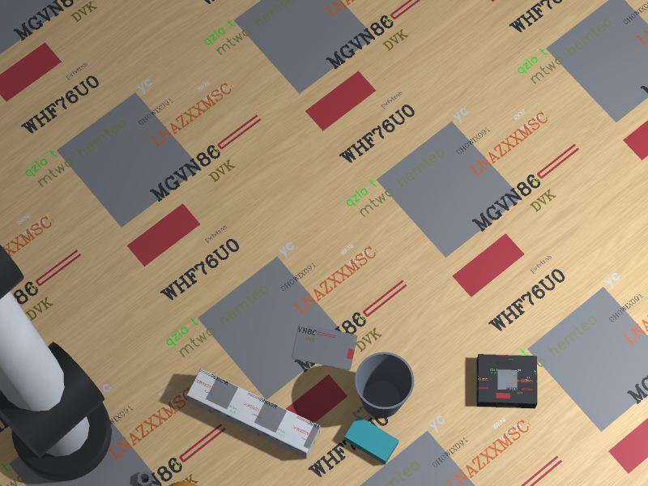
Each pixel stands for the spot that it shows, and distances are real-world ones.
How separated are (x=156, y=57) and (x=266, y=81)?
172 millimetres

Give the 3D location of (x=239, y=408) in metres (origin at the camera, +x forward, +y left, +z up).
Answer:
(2.713, 0.119, -0.233)

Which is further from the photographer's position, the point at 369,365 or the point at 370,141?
the point at 370,141

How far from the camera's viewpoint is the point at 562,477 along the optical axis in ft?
8.94

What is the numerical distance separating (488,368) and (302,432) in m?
0.28

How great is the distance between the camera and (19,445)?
2.70 m

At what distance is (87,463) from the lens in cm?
268.8

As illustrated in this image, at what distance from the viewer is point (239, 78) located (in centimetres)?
292.3

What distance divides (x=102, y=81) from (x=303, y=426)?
625mm

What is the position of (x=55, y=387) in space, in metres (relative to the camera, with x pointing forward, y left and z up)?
(2.492, 0.347, -0.187)

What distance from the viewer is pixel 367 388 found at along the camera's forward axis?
2.76 meters

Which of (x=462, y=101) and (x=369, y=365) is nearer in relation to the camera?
(x=369, y=365)

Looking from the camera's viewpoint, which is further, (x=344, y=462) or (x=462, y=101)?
(x=462, y=101)

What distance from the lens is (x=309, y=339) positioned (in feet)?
9.14

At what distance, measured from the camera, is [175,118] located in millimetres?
2900

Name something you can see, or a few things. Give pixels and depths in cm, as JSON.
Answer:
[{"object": "box", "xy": [253, 413], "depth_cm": 271.1}, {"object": "block", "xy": [371, 440], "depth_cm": 271.7}]

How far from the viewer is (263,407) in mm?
2714

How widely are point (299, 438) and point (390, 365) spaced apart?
0.16 metres
